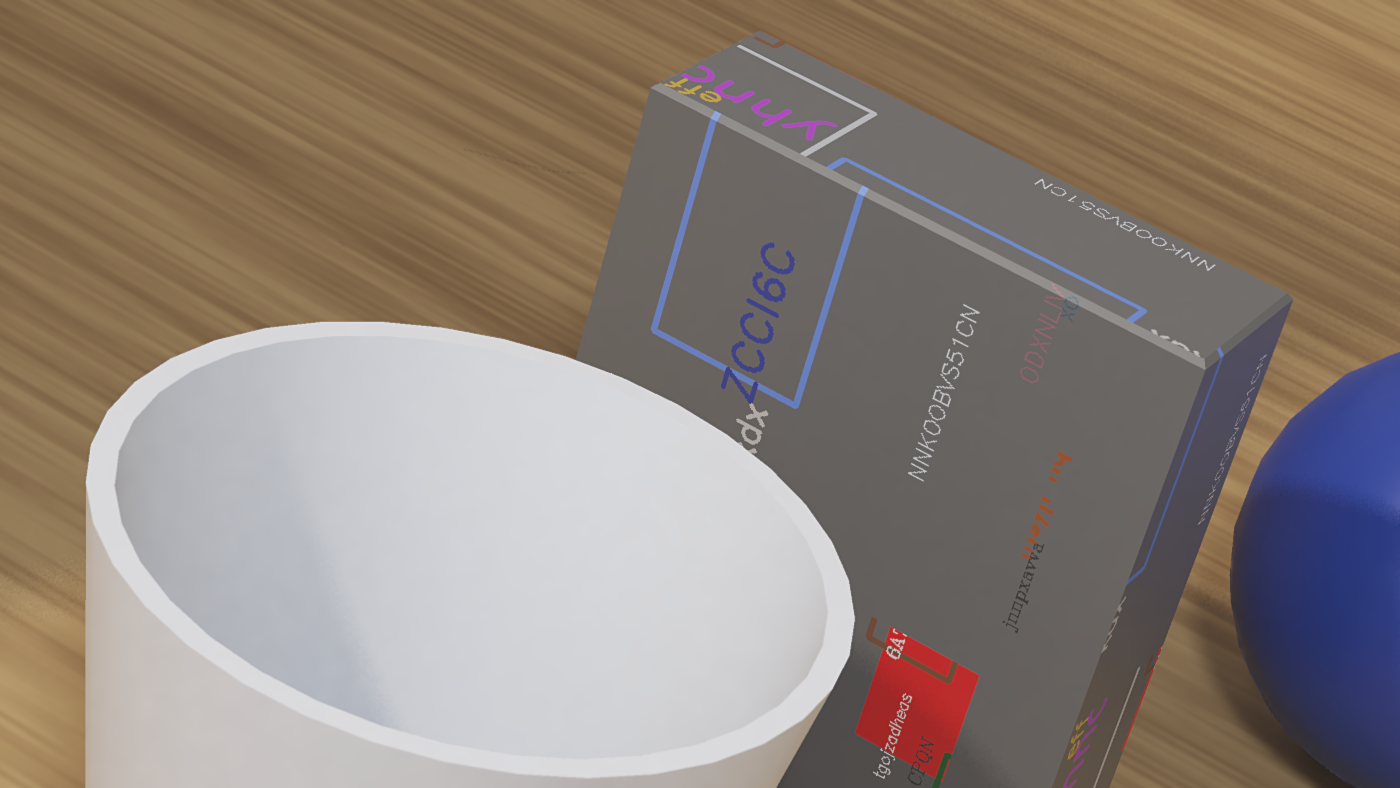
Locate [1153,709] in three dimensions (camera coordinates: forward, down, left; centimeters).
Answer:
(57.6, 4.5, -6.5)

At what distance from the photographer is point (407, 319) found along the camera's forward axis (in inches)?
24.30

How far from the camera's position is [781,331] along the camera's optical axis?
49.9 centimetres

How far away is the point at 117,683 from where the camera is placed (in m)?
0.417

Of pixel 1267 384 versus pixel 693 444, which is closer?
pixel 693 444

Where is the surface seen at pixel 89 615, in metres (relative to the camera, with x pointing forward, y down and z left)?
(0.425, 0.023, 0.065)

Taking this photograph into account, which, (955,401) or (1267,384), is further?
(1267,384)

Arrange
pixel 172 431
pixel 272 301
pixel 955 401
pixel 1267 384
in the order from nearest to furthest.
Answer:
1. pixel 172 431
2. pixel 955 401
3. pixel 272 301
4. pixel 1267 384

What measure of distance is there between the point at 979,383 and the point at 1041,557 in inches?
0.91

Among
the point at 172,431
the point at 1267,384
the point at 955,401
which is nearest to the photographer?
the point at 172,431

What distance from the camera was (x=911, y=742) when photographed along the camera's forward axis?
51.0cm

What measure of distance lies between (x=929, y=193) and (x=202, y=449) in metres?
0.097

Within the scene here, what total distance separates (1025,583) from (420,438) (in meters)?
0.079

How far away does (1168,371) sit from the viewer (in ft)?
1.552

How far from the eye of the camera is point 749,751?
410 millimetres

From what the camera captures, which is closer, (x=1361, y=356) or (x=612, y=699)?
(x=612, y=699)

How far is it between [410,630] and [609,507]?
0.097ft

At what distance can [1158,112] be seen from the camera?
2.465 feet

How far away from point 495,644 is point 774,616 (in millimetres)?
43

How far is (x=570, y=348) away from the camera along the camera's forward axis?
0.622 m

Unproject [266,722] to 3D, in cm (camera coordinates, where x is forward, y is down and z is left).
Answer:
(39.9, 3.3, 4.3)

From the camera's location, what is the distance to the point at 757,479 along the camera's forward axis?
0.455 metres

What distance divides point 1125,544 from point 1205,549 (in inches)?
5.41
